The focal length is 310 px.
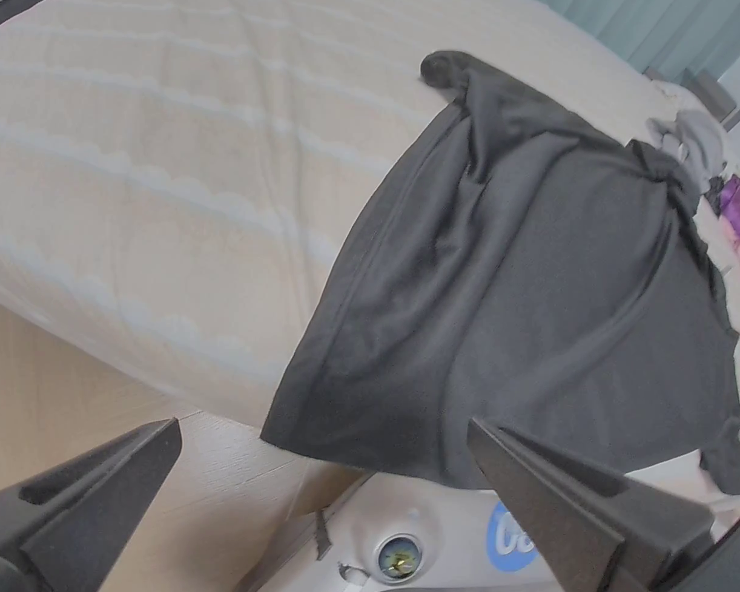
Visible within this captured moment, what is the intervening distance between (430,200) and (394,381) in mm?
112

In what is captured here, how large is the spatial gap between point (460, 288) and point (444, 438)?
8.2cm

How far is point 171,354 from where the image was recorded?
5.41 inches

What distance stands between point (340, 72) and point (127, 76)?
0.183 metres

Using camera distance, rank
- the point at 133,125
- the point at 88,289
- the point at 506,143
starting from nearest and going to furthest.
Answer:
the point at 88,289, the point at 133,125, the point at 506,143

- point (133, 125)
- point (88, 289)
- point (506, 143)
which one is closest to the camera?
point (88, 289)

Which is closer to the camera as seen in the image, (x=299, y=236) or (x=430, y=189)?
(x=299, y=236)

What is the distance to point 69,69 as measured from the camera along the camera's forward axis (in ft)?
0.502

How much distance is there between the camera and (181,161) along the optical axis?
160 mm

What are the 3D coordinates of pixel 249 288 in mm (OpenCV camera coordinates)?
(-61, -3, 151)

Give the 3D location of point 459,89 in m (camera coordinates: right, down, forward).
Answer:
(0.090, -0.191, 0.257)

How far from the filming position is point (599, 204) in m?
0.278

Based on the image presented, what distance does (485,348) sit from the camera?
0.574ft

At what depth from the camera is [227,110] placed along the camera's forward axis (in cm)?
18.3

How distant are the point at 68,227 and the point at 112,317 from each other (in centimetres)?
6.3

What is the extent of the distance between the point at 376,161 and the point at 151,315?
0.171 metres

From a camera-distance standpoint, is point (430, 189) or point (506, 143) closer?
point (430, 189)

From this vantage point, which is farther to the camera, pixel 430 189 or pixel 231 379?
pixel 430 189

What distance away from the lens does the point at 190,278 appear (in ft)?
0.467

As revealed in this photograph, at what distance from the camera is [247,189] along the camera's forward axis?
0.167 meters

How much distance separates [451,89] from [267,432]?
1.088 feet

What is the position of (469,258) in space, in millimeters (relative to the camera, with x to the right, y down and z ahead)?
(60, -22, 186)

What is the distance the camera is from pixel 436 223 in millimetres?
190
